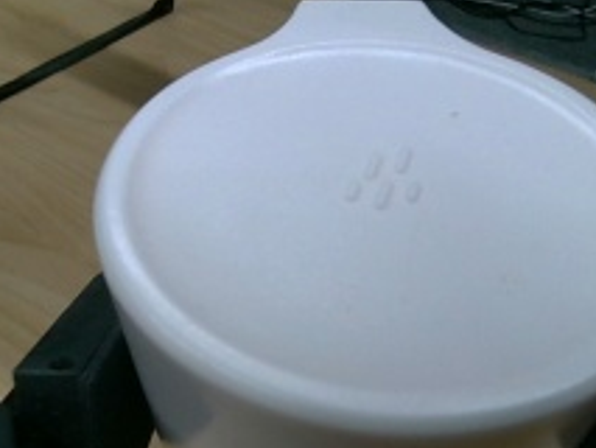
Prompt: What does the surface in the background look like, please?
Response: It looks like light brown wood with a visible grain.

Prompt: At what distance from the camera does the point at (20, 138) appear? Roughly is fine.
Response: 41 centimetres.

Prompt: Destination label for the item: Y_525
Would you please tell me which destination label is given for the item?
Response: The destination label given is Y_525.

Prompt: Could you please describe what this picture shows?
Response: A close-up view of a rounded white object with a smooth top bearing a few small raised marks, with dark parts at the lower left and a wood-look surface behind it.

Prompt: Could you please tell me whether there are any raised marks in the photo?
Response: Yes, there are a few small raised marks.

